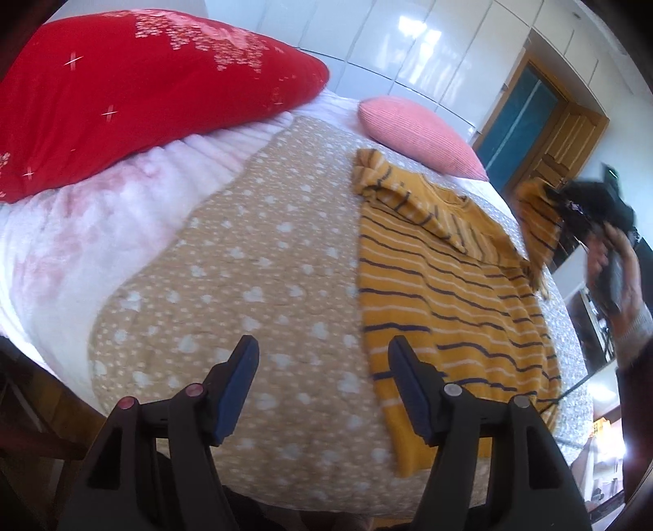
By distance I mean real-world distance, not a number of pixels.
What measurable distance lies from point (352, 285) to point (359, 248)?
58 millimetres

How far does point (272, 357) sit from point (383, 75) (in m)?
2.26

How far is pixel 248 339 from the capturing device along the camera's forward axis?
106 millimetres

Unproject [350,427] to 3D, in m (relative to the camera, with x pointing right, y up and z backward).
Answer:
(0.019, -0.107, -0.151)

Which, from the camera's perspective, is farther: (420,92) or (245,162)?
(420,92)

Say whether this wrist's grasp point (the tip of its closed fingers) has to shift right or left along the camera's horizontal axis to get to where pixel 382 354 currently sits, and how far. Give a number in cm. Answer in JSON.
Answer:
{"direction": "right", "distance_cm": 4.8}

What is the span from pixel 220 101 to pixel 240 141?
0.09m

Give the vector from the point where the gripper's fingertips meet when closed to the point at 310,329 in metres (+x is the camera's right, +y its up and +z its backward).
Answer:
(-0.010, -0.008, -0.065)

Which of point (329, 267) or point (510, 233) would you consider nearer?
point (329, 267)

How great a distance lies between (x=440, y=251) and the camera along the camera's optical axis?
337mm

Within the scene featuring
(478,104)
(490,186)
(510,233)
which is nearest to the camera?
(510,233)

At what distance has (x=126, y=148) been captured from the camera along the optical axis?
238 mm

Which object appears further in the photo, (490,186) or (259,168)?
(490,186)

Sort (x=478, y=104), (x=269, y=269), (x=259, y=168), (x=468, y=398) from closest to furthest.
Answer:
(x=468, y=398), (x=269, y=269), (x=259, y=168), (x=478, y=104)

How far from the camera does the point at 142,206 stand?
0.22 metres

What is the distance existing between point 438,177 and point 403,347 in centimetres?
67.2

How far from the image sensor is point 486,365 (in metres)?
0.21

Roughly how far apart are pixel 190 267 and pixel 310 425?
5.98 inches

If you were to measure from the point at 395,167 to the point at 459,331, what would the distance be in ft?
1.26

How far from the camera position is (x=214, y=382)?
76 mm

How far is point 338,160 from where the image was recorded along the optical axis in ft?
1.46

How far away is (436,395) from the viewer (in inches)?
2.77

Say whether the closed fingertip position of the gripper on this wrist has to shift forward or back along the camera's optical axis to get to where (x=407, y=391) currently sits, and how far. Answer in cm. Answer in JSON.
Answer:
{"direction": "back", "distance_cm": 4.8}

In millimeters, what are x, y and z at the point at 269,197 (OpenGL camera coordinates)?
(-65, 93, -290)

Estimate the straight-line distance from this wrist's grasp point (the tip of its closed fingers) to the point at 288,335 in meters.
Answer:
0.06

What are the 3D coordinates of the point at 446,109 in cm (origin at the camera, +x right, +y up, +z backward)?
(107.3, 143.7, -165.8)

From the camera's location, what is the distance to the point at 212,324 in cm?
16.4
